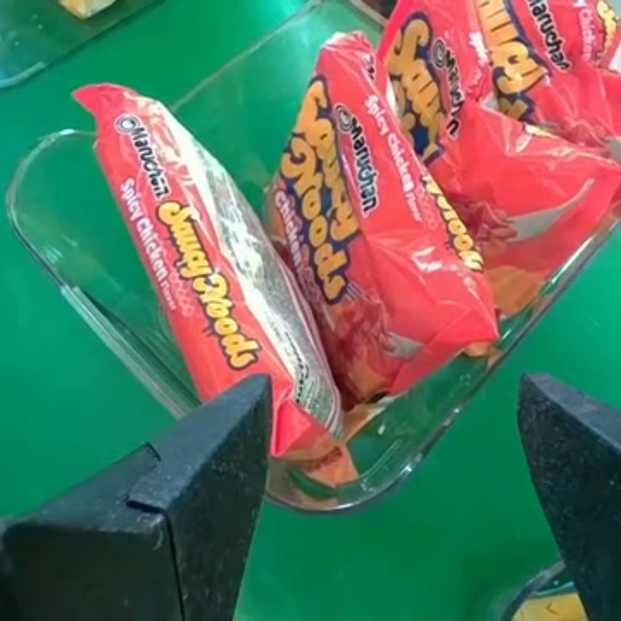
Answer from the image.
Estimate depth: the packet at (230, 301).
approx. 16.1 centimeters
Looking down from my wrist, is the packet at (230, 301) off to my left? Answer yes or no.
yes
